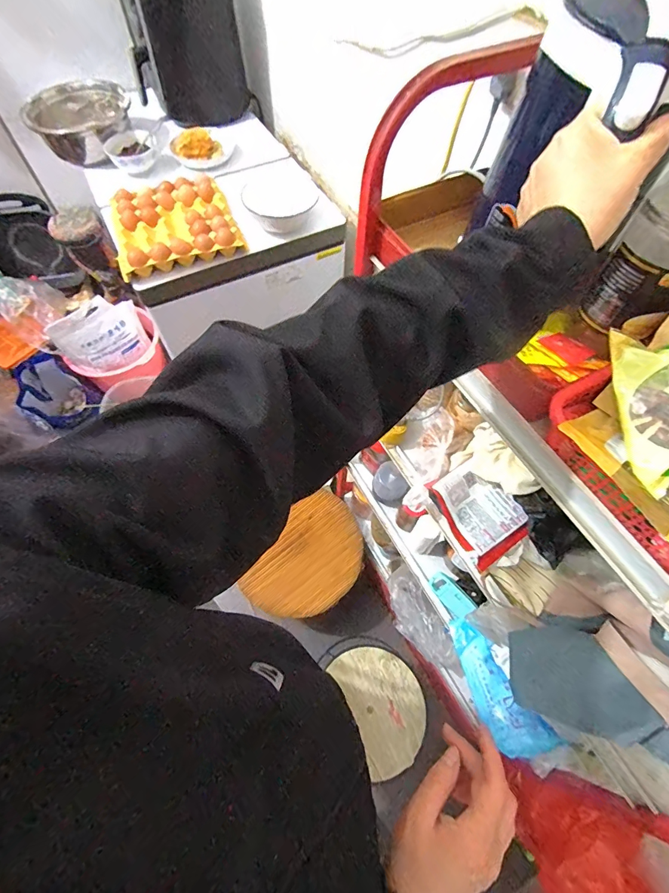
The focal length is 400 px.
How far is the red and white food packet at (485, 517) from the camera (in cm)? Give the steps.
Edges: (449, 472), (507, 552)
Real span ≈ 15.9 cm
Span in the image = sqrt((507 - 449)^2 + (552 - 472)^2) = 99 px
Depth = focal length * real span / span in the image = 400 * 15.9 / 99 = 64.2 cm
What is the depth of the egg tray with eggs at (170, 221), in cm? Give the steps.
Edges: (113, 239), (230, 209)
Real span ≈ 27.5 cm
Span in the image = sqrt((230 - 113)^2 + (239 - 209)^2) = 121 px
Depth = focal length * real span / span in the image = 400 * 27.5 / 121 = 90.9 cm
